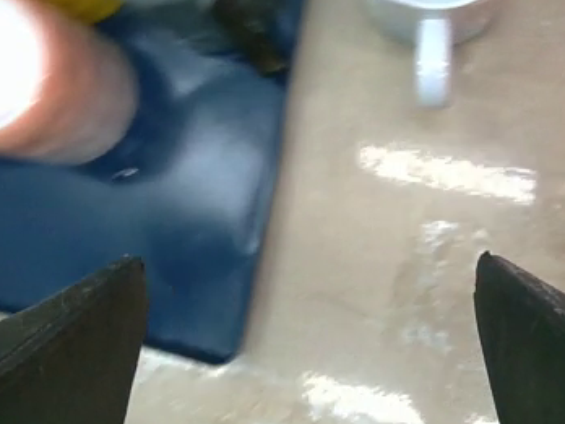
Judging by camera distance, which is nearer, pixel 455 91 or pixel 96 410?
pixel 96 410

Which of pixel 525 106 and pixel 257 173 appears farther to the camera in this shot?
pixel 257 173

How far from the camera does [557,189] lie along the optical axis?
1.147ft

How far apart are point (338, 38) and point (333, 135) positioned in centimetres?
5.8

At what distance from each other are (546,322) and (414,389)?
28.1cm

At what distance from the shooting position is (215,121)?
0.391 meters

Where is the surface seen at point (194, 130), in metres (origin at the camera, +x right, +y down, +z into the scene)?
(-0.054, -0.050, 0.394)

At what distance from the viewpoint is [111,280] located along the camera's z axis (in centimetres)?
12.7

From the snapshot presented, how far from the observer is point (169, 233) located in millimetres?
396

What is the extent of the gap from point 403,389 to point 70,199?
0.235 m

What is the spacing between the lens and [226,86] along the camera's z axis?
39.0cm

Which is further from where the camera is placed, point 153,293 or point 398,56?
point 153,293

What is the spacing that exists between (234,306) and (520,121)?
198 millimetres

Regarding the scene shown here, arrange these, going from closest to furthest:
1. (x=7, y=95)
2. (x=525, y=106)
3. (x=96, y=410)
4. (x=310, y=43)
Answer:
(x=96, y=410), (x=7, y=95), (x=525, y=106), (x=310, y=43)

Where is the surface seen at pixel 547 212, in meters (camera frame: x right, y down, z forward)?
(0.149, 0.000, 0.351)

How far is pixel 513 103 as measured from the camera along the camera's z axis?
0.355m

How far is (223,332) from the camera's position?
38.7 centimetres

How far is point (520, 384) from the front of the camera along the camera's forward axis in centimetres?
11.3

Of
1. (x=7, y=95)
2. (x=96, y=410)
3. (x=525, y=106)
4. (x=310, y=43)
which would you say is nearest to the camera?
(x=96, y=410)

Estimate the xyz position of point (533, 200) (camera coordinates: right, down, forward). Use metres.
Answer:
(0.141, -0.006, 0.352)

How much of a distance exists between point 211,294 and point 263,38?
6.09 inches

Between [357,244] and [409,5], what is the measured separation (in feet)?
0.473

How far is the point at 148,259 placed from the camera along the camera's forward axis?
0.399 meters
